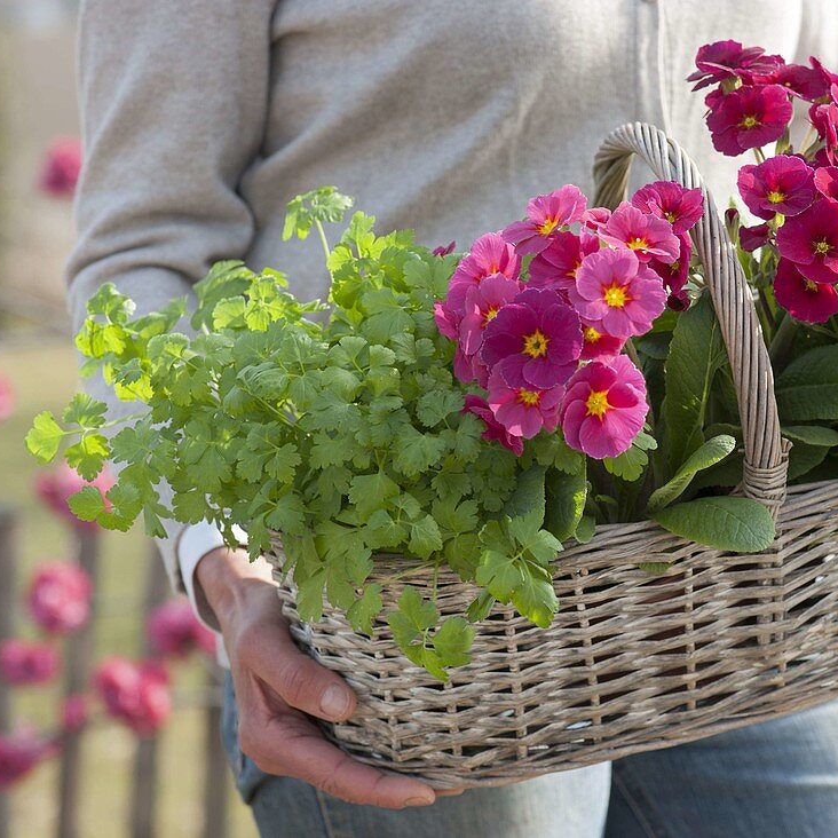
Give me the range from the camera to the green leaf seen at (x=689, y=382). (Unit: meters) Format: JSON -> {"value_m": 1.062}
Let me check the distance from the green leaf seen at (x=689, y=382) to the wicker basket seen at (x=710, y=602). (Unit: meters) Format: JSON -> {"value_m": 0.120}
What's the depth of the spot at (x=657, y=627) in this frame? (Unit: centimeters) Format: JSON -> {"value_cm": 105.2}
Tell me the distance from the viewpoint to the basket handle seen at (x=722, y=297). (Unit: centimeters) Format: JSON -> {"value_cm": 100.8}
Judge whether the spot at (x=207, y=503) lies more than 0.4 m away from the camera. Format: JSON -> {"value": true}
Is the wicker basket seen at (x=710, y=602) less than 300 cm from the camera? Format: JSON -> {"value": true}
